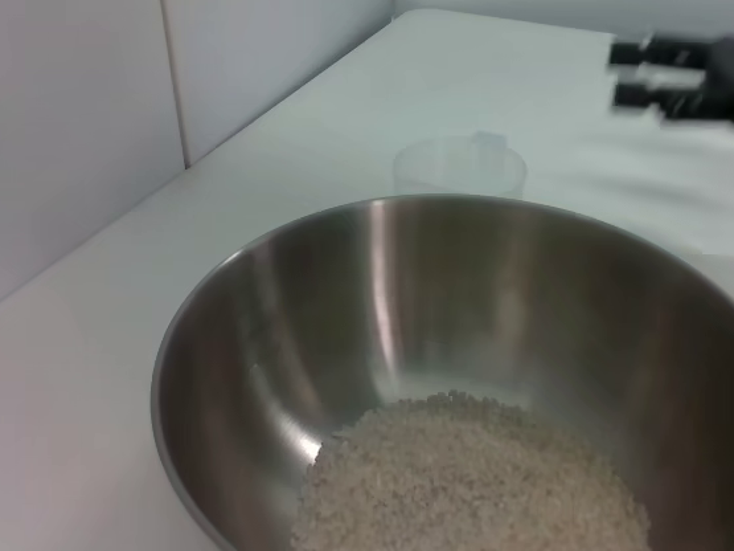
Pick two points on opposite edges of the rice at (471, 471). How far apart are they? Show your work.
Real size ≈ 12.9 cm
Edges: (307, 471), (612, 471)
Size in pixels = 612 - 307 = 305 px
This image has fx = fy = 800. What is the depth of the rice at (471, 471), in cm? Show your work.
Depth = focal length × real size / size in pixels = 800 × 12.9 / 305 = 33.8 cm
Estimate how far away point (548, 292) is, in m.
0.37
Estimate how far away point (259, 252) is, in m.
0.34
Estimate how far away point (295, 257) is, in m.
0.36
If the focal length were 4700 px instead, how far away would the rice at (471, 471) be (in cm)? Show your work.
Depth = focal length × real size / size in pixels = 4700 × 12.9 / 305 = 198.8 cm
